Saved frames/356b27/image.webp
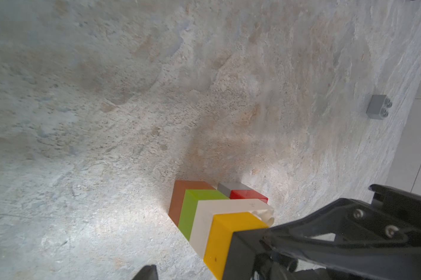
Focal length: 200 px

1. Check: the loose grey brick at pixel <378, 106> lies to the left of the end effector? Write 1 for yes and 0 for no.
0
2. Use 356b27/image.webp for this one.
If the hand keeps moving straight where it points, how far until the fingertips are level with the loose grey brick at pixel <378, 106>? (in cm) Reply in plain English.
Roughly 26.4 cm ahead of the tips.
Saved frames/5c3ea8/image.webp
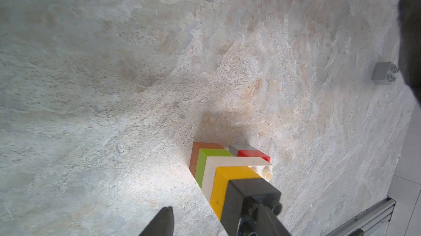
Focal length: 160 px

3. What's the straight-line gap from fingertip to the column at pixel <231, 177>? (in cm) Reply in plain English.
I'd put it at 2.4 cm.
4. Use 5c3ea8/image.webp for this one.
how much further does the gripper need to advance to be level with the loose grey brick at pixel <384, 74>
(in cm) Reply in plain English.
That'd be 22.6 cm.
